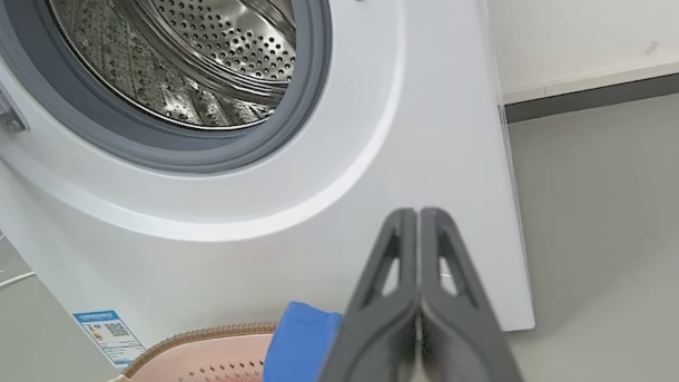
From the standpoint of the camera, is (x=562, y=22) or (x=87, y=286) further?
(x=562, y=22)

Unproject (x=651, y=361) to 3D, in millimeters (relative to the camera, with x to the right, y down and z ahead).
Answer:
(360, 198, 598)

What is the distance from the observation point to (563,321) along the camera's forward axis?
0.69 metres

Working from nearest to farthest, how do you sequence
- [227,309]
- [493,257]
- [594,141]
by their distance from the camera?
[493,257] < [227,309] < [594,141]

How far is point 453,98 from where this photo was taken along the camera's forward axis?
0.50 metres

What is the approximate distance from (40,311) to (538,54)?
3.527 feet

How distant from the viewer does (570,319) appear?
0.69m

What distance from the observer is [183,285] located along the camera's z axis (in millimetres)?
710

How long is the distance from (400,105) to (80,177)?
1.264 ft

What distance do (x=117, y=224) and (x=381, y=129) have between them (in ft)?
1.11

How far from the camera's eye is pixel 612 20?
97.9 centimetres

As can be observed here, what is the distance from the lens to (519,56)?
1054 millimetres

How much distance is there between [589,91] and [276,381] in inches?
33.78

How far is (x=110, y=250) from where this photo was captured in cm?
69.7

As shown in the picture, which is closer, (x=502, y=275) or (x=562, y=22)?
(x=502, y=275)

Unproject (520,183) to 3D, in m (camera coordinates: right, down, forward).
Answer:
(0.320, -0.015, 0.955)

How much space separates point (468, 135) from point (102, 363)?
2.348 ft

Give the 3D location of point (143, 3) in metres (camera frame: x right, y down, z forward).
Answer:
(-0.308, -0.295, 0.911)

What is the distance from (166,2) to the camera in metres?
0.91

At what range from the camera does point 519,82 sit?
107.9 cm

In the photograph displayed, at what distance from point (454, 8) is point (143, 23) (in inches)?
24.54

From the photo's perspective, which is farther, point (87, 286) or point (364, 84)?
point (87, 286)

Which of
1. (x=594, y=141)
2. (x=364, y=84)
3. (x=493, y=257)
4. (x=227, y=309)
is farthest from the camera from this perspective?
(x=594, y=141)
